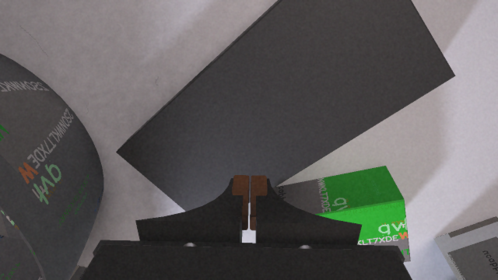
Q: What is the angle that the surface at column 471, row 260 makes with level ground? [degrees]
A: 90
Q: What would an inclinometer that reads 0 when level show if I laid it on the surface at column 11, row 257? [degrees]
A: 75
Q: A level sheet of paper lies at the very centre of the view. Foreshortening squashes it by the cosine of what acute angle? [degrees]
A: 29
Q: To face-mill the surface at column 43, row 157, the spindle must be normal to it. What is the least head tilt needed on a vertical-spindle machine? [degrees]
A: 81
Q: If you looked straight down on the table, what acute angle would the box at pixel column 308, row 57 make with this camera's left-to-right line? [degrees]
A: 41
